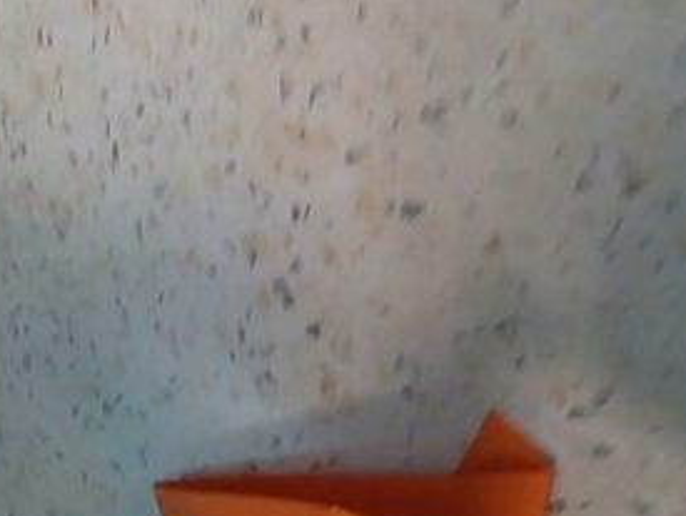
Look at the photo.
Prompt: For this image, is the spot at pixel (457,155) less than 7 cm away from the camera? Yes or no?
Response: No

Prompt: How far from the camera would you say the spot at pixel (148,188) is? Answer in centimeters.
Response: 16.5 cm.

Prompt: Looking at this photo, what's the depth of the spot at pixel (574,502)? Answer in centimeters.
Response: The spot at pixel (574,502) sits about 11.8 cm away.

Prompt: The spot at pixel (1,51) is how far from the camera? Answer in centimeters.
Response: The depth is 19.0 cm.

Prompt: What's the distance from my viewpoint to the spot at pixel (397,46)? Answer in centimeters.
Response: Roughly 12.5 cm.

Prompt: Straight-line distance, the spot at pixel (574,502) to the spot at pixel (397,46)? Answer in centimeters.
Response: Around 6.1 cm, point to point.

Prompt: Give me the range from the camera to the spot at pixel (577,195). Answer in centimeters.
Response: That's 11.1 cm.

